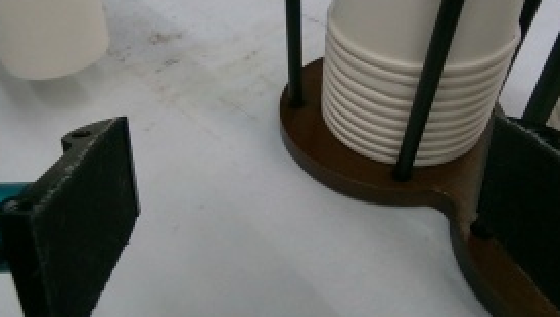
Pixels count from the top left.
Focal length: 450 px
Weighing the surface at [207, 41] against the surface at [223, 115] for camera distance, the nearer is the surface at [223, 115].
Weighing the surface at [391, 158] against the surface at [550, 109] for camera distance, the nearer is the surface at [550, 109].
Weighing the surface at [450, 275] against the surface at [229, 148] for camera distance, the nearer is the surface at [450, 275].
